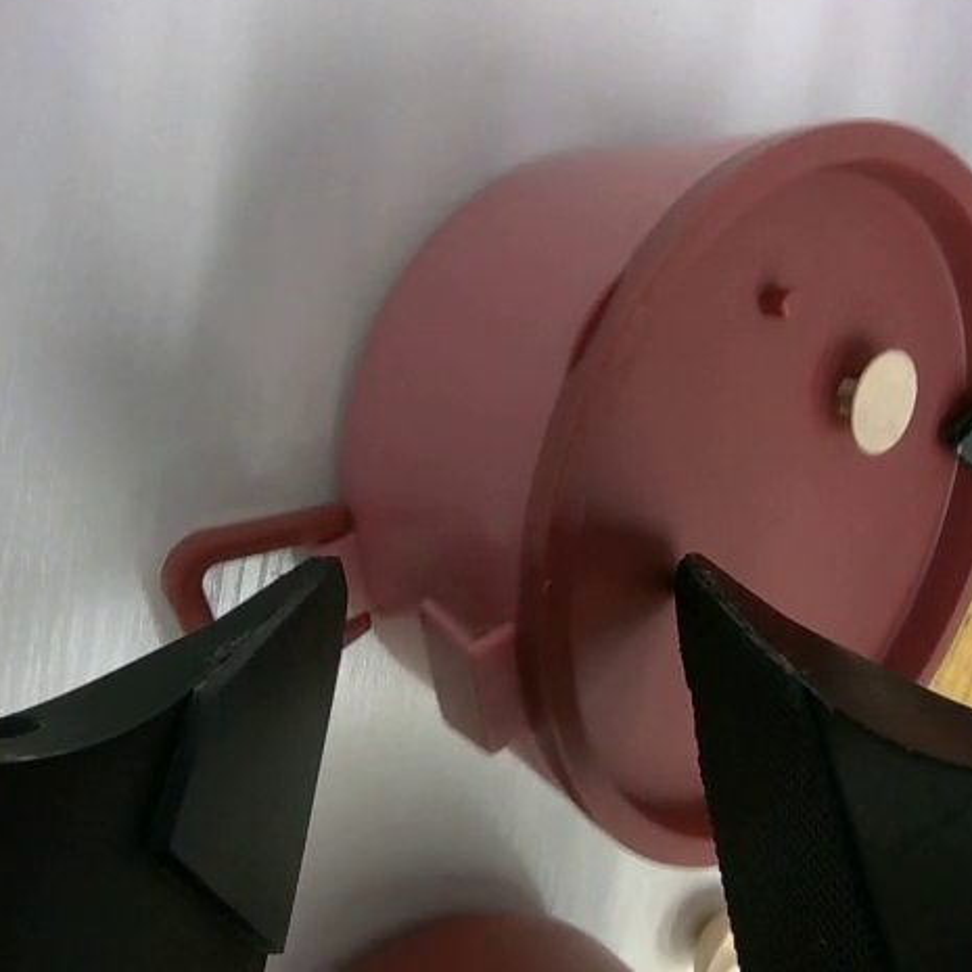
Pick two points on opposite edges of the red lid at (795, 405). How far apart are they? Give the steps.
True size ≈ 13.6 cm
Edge pixels: (646, 854), (889, 126)
Apparent size = √((889 − 646)² + (854 − 126)²) = 767 px
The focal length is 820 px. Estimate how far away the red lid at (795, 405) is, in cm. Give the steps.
Depth = focal length × true size / apparent size = 820 × 13.6 / 767 = 14.5 cm
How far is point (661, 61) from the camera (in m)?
0.196
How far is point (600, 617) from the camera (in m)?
0.135
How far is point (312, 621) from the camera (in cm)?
12.9
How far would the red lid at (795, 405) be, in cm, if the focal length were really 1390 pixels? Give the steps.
Depth = focal length × true size / apparent size = 1390 × 13.6 / 767 = 24.6 cm
